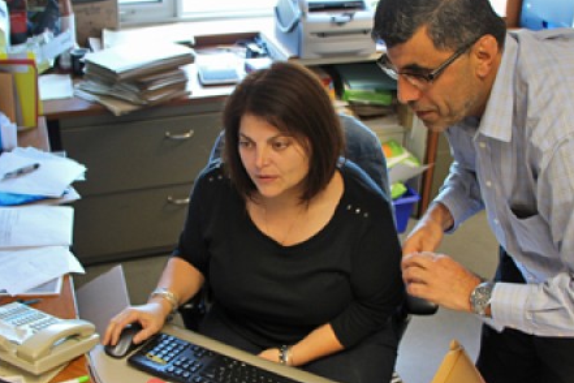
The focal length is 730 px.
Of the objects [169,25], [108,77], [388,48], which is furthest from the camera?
[169,25]

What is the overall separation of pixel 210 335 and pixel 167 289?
0.18 meters

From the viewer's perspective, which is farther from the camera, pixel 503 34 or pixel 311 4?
pixel 311 4

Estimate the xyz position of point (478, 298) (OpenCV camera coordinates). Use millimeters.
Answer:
(358, 201, 1342)

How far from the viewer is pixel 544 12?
130 inches

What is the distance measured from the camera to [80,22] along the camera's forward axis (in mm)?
3134

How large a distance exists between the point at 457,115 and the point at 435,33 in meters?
0.18

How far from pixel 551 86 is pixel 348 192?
0.59m

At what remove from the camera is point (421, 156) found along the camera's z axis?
3302 mm

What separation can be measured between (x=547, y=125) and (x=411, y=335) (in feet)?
5.40

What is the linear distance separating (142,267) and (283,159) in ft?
5.41

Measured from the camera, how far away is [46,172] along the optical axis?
2132 mm

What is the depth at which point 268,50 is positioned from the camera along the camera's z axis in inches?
126

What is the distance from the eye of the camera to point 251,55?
3.17m

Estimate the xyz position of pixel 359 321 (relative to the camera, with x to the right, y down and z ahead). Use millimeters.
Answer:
(171, 305, 1697)

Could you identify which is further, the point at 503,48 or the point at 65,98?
the point at 65,98

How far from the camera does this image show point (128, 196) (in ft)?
9.63

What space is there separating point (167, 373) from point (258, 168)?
48 centimetres

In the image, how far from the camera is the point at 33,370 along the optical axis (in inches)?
53.2

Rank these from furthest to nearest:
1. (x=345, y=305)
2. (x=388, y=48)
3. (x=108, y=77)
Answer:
(x=108, y=77)
(x=345, y=305)
(x=388, y=48)

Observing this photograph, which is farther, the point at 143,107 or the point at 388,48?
the point at 143,107

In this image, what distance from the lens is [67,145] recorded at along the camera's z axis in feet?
9.01

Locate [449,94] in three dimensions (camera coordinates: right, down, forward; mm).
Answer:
(285, -170, 1267)
